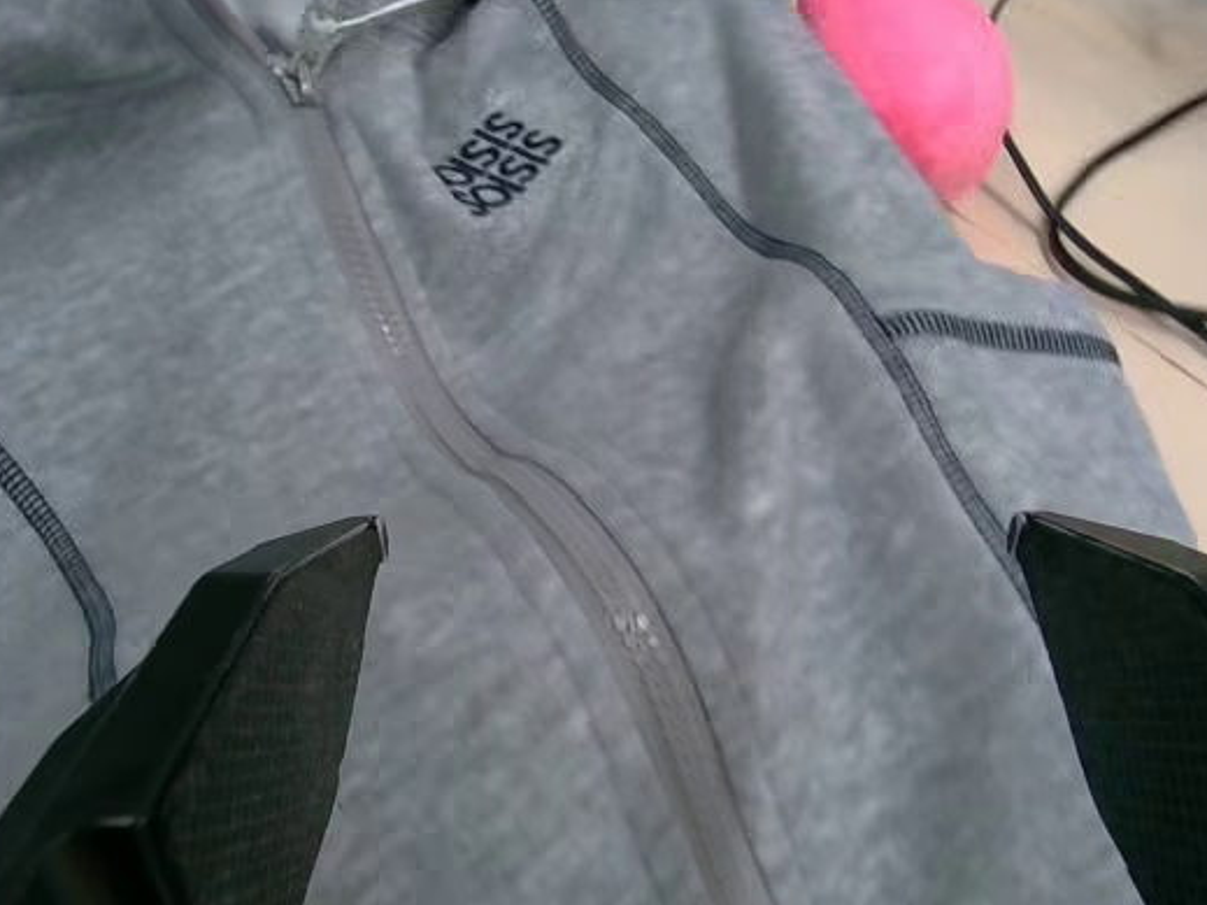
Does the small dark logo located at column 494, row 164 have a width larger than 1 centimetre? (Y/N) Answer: Y
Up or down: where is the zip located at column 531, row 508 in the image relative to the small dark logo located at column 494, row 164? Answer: down
